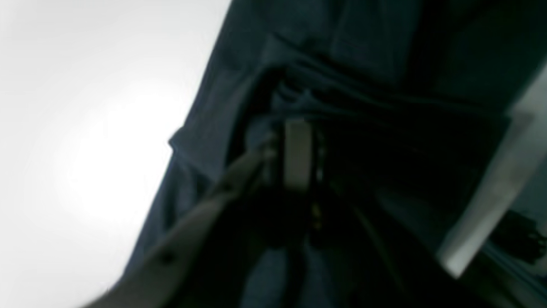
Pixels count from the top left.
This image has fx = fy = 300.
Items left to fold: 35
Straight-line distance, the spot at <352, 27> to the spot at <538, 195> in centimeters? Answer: 93.9 cm.
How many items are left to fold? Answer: There are 35 items left to fold.
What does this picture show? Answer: It shows a blurry close-up of crumpled dark blue fabric, with a dark shape in front of it and a pale surface at the left.
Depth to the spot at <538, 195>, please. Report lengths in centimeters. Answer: 76.6 cm.
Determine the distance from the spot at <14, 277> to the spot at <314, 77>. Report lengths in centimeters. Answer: 27.8 cm.
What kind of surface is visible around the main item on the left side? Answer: A plain white surface
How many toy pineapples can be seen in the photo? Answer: There are no toy pineapples in the photo.
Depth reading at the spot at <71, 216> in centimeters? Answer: 22.4 cm.
